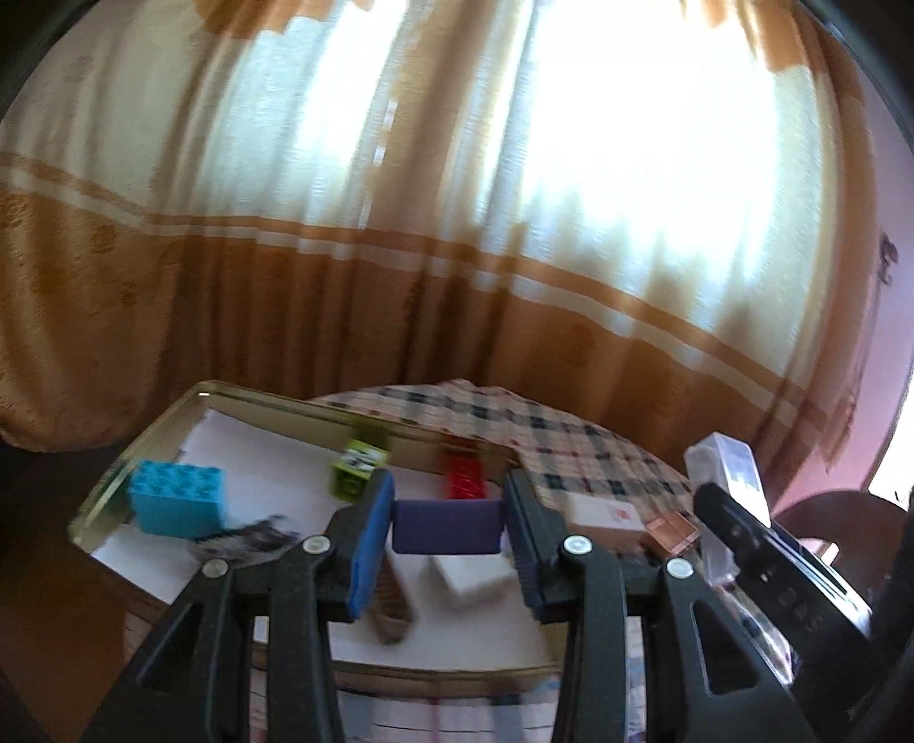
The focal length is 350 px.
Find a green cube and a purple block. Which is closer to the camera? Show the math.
Green cube: pixel (360, 458), depth ≈ 25.1 cm
Purple block: pixel (427, 527), depth ≈ 10.4 cm
Comparison: 10.4 < 25.1
Closer to the camera: purple block
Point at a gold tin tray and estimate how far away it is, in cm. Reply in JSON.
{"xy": [414, 447], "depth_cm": 29.5}
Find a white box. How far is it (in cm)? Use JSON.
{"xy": [721, 460], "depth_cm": 13.5}
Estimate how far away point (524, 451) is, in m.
0.384
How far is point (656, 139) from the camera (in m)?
0.372
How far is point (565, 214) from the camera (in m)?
0.477
